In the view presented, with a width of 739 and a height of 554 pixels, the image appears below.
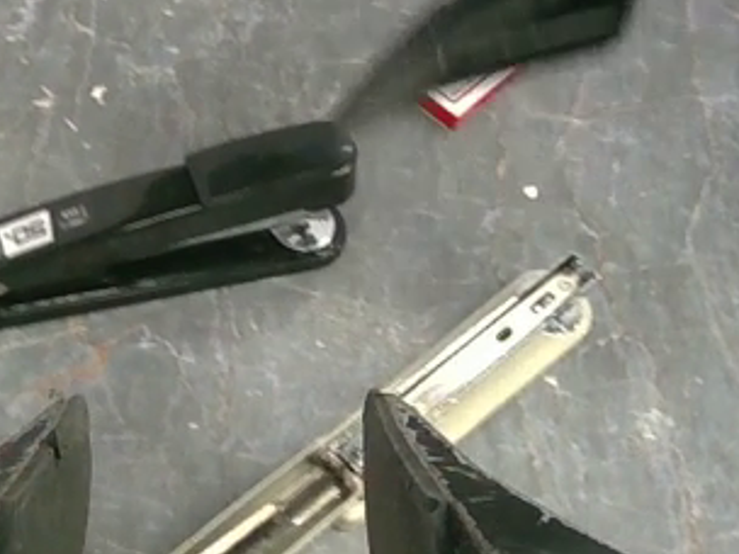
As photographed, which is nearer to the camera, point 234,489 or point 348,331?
point 234,489

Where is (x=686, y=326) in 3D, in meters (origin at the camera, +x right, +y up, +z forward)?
(0.136, -0.022, 0.436)

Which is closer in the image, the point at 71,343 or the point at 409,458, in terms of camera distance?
the point at 409,458

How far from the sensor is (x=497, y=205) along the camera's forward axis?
446 millimetres

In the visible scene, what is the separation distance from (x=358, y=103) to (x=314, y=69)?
21.2 centimetres

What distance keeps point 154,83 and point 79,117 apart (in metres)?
0.041

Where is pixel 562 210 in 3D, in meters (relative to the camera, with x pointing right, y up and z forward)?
(0.087, 0.030, 0.456)

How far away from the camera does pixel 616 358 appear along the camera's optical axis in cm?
41.7

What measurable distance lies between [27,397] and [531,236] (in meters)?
0.231

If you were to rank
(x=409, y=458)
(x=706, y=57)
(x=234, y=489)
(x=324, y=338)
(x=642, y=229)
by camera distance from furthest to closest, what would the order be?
(x=706, y=57)
(x=642, y=229)
(x=324, y=338)
(x=234, y=489)
(x=409, y=458)

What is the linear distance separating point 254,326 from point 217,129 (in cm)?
10.2

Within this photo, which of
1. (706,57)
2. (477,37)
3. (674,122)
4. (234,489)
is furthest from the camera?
(706,57)

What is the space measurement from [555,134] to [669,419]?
15.1 centimetres

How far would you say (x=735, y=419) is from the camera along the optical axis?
1.363ft

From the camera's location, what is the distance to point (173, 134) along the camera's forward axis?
421 mm

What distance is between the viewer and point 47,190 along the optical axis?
1.269 ft

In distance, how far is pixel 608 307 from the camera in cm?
43.0

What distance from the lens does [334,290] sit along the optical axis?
1.304ft

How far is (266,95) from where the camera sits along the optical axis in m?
0.447

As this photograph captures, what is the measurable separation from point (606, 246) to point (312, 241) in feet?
0.460

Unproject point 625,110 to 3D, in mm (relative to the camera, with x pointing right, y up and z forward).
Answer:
(127, 84, 504)

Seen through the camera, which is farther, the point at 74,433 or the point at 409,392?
the point at 409,392

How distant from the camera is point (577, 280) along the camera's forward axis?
1.302 ft
